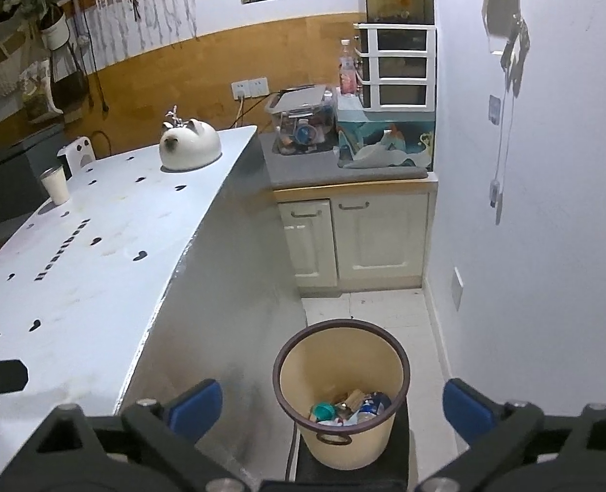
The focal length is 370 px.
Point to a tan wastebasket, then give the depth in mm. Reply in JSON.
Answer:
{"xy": [342, 394], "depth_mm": 817}

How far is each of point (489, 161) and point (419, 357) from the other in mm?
782

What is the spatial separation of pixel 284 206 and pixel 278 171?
0.467ft

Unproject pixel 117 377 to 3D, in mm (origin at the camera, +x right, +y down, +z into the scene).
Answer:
(-224, 148, 376)

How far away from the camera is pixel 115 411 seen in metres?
0.336

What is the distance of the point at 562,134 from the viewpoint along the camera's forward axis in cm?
40.0

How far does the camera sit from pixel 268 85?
1.616 meters

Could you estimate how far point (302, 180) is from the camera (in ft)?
4.067

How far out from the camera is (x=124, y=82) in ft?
5.274

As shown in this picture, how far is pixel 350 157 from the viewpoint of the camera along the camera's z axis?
1.236 m

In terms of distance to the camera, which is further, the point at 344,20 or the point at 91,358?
the point at 344,20

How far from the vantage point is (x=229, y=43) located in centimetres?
151.0

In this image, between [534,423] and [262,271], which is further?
[262,271]

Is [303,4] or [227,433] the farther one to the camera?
[303,4]

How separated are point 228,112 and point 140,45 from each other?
0.612 meters

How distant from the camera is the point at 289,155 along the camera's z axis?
1.416 m

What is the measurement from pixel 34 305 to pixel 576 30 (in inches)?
36.83

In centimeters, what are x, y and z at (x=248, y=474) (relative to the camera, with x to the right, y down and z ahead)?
(-12.3, 45.8, 63.6)
